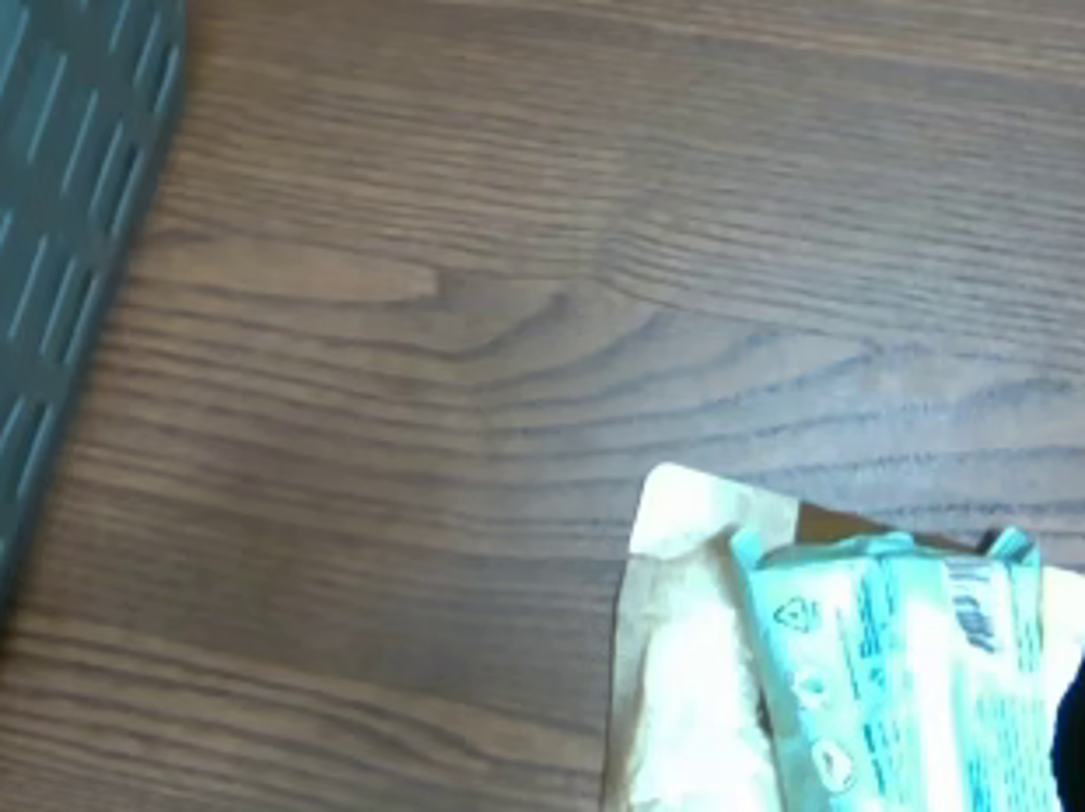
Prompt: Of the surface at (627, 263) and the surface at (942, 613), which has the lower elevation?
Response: The one that's lower is the surface at (627, 263).

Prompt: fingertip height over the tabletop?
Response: The tool tip's height over the tabletop is 239 millimetres.

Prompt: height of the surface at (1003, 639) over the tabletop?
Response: The surface at (1003, 639) is 31 millimetres above the tabletop.

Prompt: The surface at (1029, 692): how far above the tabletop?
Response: Relative to the tabletop, the height of the surface at (1029, 692) is 34 millimetres.

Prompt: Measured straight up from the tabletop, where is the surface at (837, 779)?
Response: Relative to the tabletop, the height of the surface at (837, 779) is 45 millimetres.

